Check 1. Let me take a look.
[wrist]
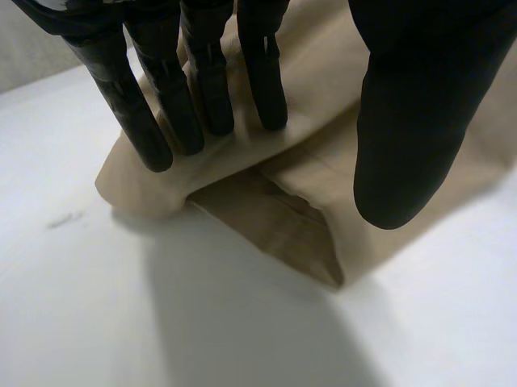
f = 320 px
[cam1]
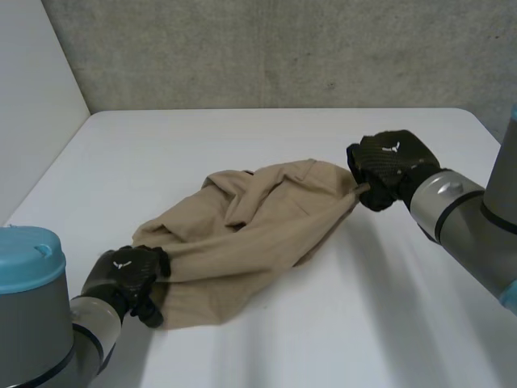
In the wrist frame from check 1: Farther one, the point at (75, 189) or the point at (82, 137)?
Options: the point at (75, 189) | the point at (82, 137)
the point at (82, 137)
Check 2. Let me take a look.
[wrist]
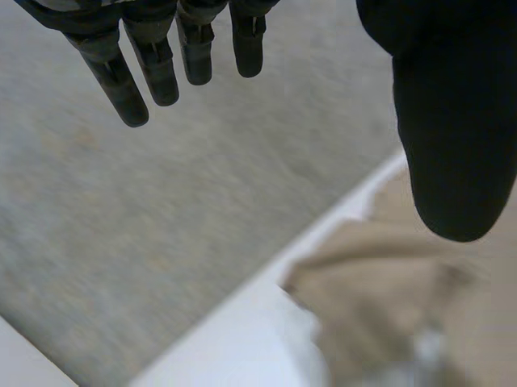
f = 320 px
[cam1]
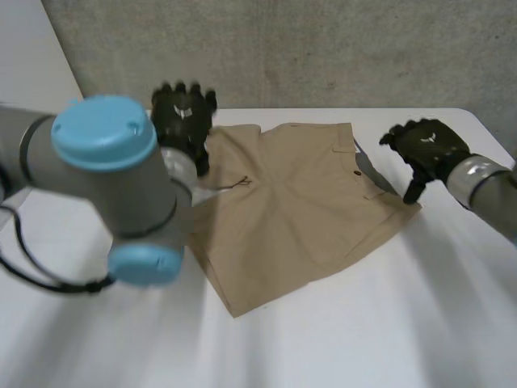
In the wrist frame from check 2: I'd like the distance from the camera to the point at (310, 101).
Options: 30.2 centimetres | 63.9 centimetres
63.9 centimetres
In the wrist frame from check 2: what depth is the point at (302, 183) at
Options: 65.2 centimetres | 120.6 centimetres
65.2 centimetres
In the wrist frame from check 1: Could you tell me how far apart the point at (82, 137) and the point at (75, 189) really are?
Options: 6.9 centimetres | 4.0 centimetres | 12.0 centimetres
12.0 centimetres
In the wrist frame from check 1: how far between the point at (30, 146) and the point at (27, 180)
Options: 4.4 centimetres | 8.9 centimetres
8.9 centimetres
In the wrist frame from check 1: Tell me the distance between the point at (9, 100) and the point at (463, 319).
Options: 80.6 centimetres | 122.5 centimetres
80.6 centimetres
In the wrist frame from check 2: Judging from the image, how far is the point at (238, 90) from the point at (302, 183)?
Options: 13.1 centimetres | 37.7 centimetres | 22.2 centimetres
22.2 centimetres
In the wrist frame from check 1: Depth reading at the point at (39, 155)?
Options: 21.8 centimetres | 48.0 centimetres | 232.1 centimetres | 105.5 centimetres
48.0 centimetres
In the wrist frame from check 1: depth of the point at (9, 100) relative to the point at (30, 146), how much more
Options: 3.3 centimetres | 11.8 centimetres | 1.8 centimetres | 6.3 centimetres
11.8 centimetres
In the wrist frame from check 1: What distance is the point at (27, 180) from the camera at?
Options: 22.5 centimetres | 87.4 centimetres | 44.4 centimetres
44.4 centimetres
